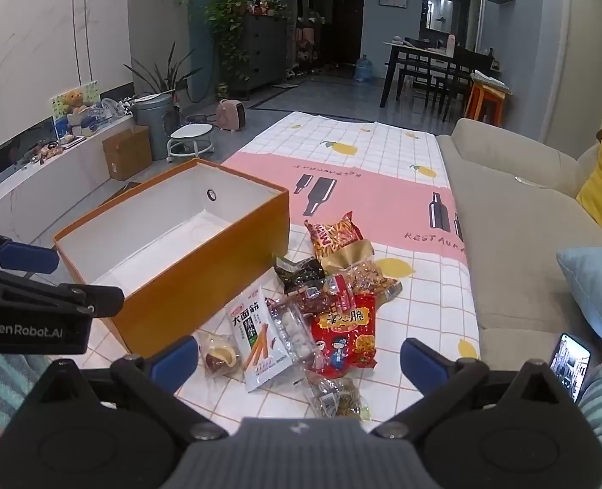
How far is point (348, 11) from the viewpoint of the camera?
3.928 meters

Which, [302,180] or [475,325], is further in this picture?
[302,180]

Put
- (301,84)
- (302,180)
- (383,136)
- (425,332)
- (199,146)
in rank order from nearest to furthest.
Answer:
(425,332) < (302,180) < (383,136) < (199,146) < (301,84)

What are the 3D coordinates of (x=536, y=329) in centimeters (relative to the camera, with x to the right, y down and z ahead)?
(35.0, 11.9, 35.3)

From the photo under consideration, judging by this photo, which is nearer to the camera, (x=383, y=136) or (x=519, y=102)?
(x=383, y=136)

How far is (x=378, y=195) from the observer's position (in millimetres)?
613

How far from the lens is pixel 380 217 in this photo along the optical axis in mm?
552

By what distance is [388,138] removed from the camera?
0.894 meters

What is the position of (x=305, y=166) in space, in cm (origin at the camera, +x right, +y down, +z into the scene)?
(1.0, -18.2, 71.3)

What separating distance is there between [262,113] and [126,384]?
8.372ft

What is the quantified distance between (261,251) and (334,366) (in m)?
0.200

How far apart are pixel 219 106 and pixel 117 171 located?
85.9 centimetres

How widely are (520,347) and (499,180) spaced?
22.16 inches

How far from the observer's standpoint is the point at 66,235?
362 millimetres

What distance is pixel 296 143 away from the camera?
32.76 inches

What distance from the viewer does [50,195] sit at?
3.740 ft

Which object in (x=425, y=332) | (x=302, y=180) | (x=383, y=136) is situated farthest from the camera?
(x=383, y=136)

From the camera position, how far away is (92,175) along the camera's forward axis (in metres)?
1.371

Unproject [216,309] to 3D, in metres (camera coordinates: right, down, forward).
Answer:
(-0.116, 0.089, 0.410)

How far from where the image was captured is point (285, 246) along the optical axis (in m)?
0.486

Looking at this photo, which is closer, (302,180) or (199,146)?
(302,180)

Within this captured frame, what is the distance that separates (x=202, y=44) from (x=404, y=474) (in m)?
2.903

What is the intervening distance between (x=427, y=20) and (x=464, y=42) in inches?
25.23
